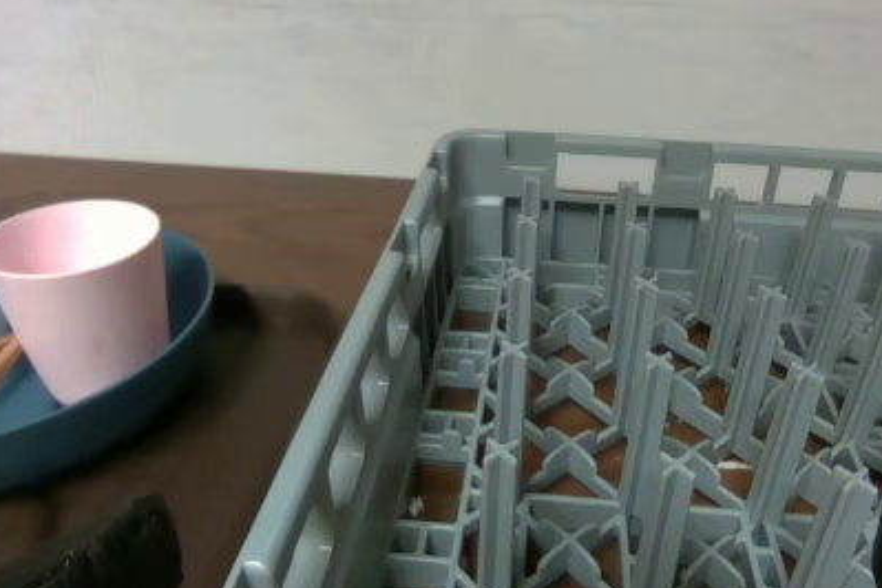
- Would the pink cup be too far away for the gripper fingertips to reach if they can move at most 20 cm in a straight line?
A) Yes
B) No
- A)
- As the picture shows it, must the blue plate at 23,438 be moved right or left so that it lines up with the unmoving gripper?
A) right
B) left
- A)
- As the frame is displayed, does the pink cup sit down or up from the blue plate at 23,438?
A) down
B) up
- B)
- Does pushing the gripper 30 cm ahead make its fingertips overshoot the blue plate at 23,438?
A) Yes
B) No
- A)
